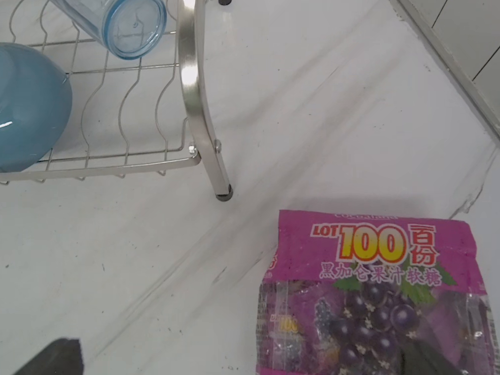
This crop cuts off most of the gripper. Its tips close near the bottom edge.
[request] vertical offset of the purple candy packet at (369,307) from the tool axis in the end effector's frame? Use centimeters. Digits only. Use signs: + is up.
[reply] -7.5
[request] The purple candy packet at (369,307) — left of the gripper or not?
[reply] No.
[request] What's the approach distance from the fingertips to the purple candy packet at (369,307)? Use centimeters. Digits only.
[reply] 8.4
